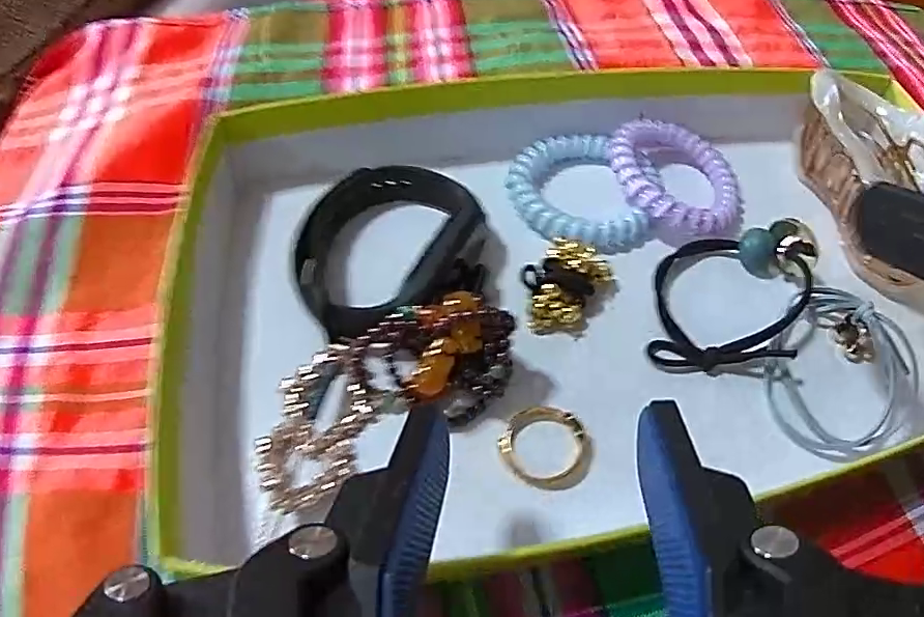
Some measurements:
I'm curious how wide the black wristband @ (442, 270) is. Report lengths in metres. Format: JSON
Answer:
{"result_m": 0.058}
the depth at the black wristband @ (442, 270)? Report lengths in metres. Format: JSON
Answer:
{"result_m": 0.174}
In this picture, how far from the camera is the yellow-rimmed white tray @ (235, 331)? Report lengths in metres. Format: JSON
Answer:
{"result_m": 0.175}
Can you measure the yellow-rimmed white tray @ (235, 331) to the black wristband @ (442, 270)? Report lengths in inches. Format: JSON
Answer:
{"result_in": 2.7}
